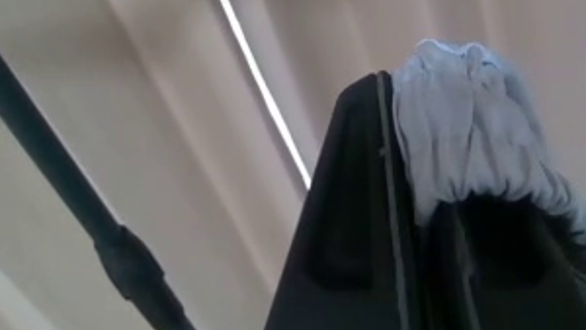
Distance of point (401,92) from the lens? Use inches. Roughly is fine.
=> 5 inches.
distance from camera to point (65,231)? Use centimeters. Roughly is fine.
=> 86 centimeters.
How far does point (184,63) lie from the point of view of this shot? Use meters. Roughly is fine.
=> 0.69 meters.
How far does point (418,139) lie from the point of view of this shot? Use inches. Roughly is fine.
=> 4 inches.
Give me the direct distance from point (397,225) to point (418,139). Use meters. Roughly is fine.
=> 0.02 meters.
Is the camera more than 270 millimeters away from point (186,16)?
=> Yes.
